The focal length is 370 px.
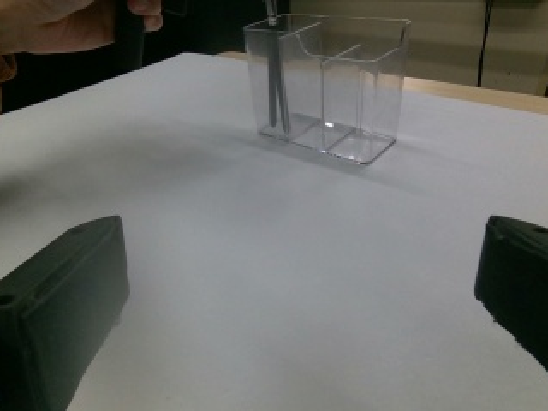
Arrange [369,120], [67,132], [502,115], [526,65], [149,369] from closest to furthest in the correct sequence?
[149,369] → [369,120] → [502,115] → [67,132] → [526,65]

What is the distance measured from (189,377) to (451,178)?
8.99 inches

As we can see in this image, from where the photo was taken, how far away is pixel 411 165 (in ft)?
0.995

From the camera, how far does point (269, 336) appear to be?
7.40 inches

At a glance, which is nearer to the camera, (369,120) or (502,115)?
(369,120)

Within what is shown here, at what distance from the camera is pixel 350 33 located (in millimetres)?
313

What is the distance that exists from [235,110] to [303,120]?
0.135 m

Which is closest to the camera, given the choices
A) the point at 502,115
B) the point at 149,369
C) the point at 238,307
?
the point at 149,369

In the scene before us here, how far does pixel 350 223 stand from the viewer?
253mm

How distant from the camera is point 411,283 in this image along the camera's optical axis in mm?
207

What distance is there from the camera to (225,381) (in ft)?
0.561

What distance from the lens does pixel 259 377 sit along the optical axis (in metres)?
0.171

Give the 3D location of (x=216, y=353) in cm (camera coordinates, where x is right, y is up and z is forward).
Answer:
(-2.8, -7.3, 18.2)

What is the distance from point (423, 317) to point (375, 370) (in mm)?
40

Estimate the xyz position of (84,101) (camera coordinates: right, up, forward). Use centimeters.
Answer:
(-26.5, 14.5, 51.3)

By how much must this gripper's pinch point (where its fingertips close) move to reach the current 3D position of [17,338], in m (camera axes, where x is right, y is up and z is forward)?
(-0.045, -0.014, -0.058)

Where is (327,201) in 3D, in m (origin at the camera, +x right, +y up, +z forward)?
(0.040, 0.003, 0.275)

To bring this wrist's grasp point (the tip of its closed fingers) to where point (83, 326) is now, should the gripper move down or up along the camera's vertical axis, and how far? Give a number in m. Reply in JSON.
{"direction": "down", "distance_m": 0.017}

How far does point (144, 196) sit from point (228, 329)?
15.6 centimetres

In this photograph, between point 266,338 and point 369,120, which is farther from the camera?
point 369,120

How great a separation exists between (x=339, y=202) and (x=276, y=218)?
4.8cm

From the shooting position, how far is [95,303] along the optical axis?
73mm

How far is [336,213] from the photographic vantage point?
26.3 centimetres

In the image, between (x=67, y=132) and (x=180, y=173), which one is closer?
(x=180, y=173)

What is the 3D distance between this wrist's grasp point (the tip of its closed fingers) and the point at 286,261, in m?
0.120

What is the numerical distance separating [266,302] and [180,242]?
0.265ft

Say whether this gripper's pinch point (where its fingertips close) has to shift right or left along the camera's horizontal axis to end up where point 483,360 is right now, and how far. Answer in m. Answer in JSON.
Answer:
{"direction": "right", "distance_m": 0.087}
